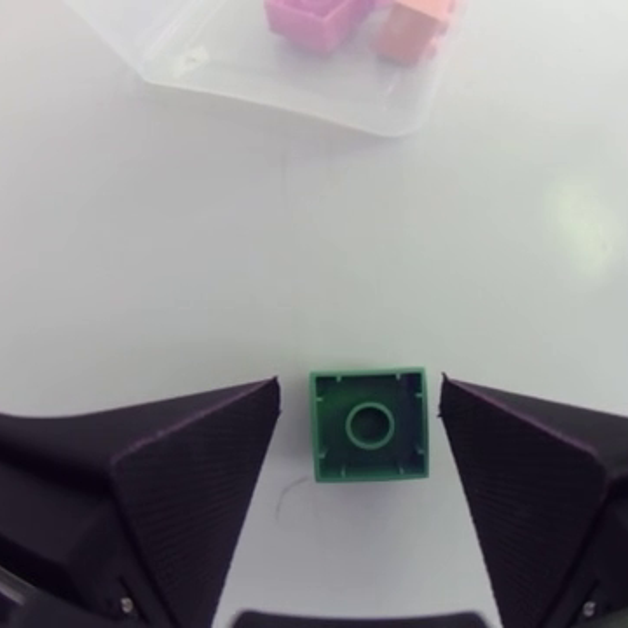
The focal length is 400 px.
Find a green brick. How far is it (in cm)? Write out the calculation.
Pixel: (368, 407)
Opposite edges: (313, 428), (427, 423)
Apparent size = √((427 − 313)² + (428 − 423)²) = 114 px
Real size ≈ 3.1 cm
Depth = focal length × real size ÷ apparent size = 400 × 3.1 ÷ 114 = 10.9 cm
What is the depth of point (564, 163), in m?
0.140
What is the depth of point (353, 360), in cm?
12.8
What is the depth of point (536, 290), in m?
0.131
